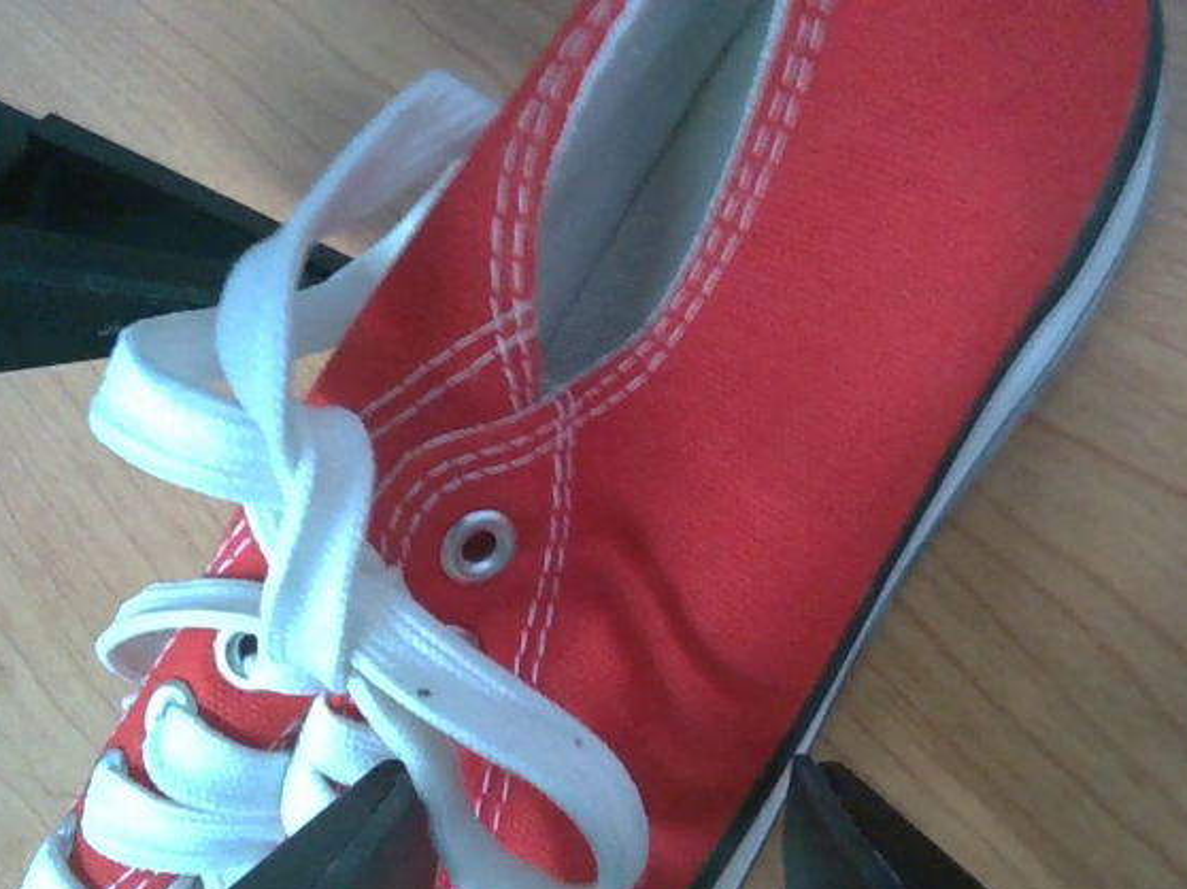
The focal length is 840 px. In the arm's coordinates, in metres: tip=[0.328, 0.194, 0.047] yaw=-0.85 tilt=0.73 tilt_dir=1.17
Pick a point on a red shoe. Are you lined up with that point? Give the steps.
Red shoe: pixel (749, 277)
Going straight down, the gripper lands at: (610, 804)
Error right in the picture ≈ 0.018 m
Error up in the picture ≈ 0.061 m
Picture right, in the arm's axes = (cos(yaw), sin(yaw)) = (cos(-0.85), sin(-0.85)) = (0.660, -0.751)
Picture up, in the arm's axes = (-sin(yaw), cos(yaw)) = (0.751, 0.660)
Move = error right · picture right + error up · picture up = 0.018 · (0.660, -0.751) + 0.061 · (0.751, 0.660) = (0.058, 0.027) m
Goal = tip + move = (0.328, 0.194) + (0.058, 0.027) = (0.386, 0.221) m
Distance to move = √(0.058² + 0.027²) = 0.064 m
Lined up (within 0.02 m)? 0.064 ≥ 0.02, so no
